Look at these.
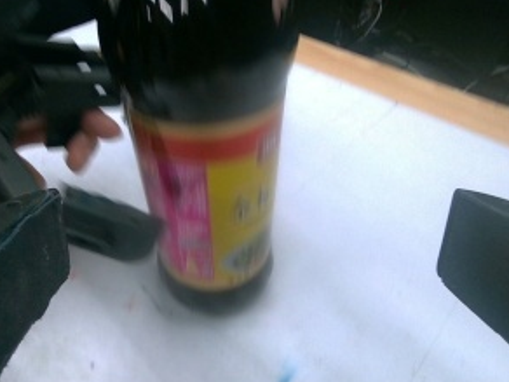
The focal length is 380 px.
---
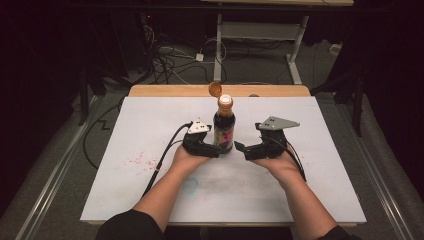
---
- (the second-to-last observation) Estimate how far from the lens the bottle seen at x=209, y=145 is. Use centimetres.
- 12.7 cm
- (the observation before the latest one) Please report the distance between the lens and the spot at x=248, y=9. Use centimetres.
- 10.3 cm
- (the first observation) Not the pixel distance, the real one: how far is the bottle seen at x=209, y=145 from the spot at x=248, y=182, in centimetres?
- 2.6 cm
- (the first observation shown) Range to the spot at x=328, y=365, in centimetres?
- 19.6 cm
